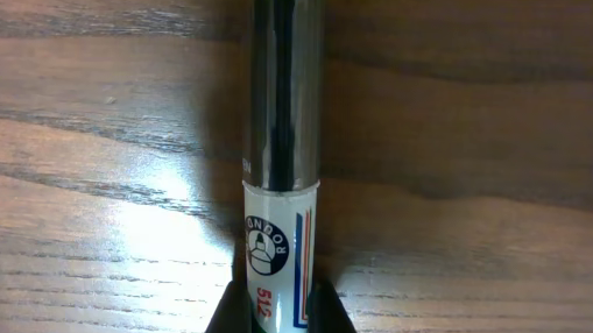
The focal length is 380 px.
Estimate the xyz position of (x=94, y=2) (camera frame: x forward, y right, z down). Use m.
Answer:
(0.071, -0.039, -0.032)

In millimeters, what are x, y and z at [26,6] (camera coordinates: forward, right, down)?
(72, -53, -32)

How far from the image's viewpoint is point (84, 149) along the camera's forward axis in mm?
82

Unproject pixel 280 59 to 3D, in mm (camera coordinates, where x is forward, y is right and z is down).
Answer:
(66, -3, -19)

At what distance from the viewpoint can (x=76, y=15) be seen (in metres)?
0.072

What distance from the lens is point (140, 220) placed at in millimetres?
90

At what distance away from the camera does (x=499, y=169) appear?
0.278 ft

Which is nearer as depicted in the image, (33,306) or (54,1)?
(54,1)

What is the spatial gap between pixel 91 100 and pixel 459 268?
3.68 inches

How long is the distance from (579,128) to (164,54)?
87 millimetres

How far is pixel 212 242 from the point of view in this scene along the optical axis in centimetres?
9.2

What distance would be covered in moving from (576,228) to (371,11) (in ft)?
0.226

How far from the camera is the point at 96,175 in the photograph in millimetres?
85

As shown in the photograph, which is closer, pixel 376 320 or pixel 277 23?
pixel 277 23

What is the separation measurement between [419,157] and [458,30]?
0.026 metres

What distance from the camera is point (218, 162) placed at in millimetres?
84

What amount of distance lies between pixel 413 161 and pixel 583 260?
0.050 metres

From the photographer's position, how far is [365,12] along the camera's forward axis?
73 millimetres

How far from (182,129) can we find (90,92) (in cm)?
2.1

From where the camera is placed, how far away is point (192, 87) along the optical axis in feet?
0.255

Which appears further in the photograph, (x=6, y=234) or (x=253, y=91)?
(x=6, y=234)
